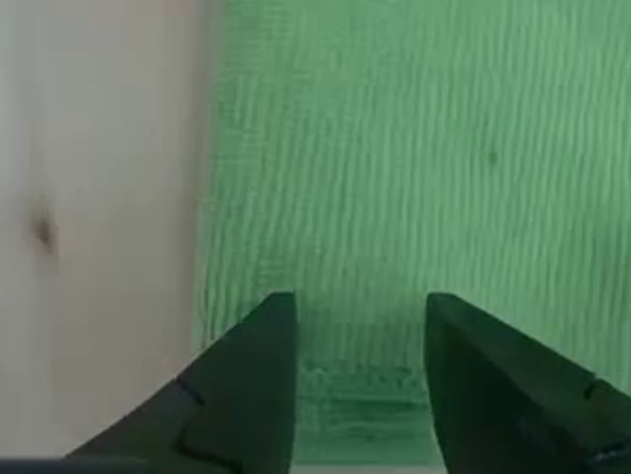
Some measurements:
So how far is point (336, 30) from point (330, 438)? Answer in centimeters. around 7.2 cm
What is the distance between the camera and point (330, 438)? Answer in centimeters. around 12.1 cm
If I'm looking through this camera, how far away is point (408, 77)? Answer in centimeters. around 12.5 cm
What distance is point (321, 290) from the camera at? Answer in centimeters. around 12.1 cm
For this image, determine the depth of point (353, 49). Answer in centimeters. around 12.4 cm
